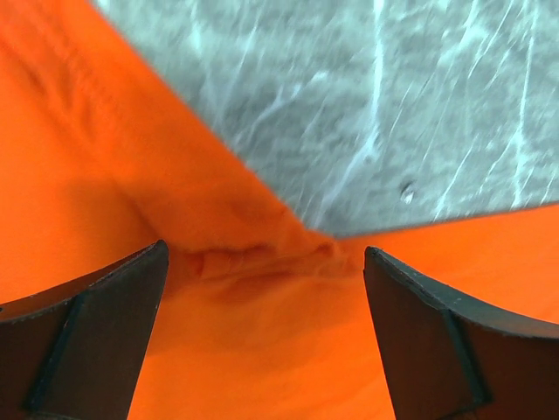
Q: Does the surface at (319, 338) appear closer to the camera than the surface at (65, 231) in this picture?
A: No
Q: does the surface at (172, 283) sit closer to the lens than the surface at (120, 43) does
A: No
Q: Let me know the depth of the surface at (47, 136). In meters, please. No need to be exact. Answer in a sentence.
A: It's about 0.14 m away.
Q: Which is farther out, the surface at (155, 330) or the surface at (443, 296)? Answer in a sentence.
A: The surface at (155, 330) is more distant.
